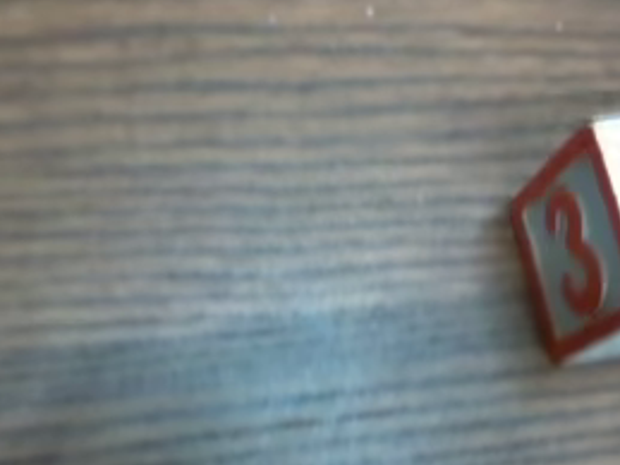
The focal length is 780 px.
Q1. From where the camera sits, does point (x=506, y=152) lie nearer than point (x=573, y=463)?
A1. no

Q2. How far from the camera would you say point (x=463, y=185) is in cm? Round it.
A2. 14 cm

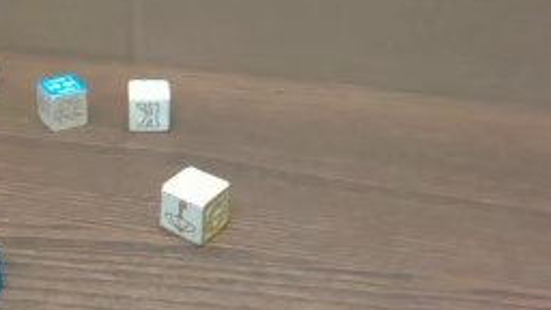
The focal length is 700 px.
Q3. From where the camera sits, does point (x=128, y=166) lie nearer than point (x=91, y=308)?
A3. no

Q4. How far from the camera would you say point (x=358, y=220) is in cm? Round it.
A4. 45 cm

